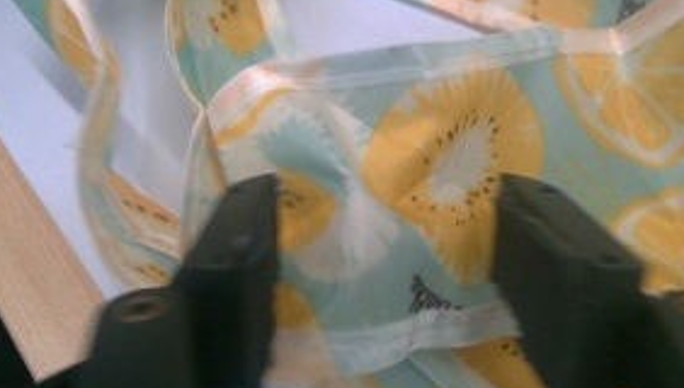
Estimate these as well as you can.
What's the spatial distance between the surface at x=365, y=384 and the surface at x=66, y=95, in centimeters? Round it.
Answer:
13 centimeters
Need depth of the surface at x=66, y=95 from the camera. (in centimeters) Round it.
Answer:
17 centimeters
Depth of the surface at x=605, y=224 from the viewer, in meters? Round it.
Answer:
0.11 meters
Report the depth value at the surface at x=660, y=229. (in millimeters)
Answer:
122 millimeters
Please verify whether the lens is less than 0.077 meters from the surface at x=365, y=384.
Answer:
No
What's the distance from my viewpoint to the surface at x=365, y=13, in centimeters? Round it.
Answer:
16 centimeters
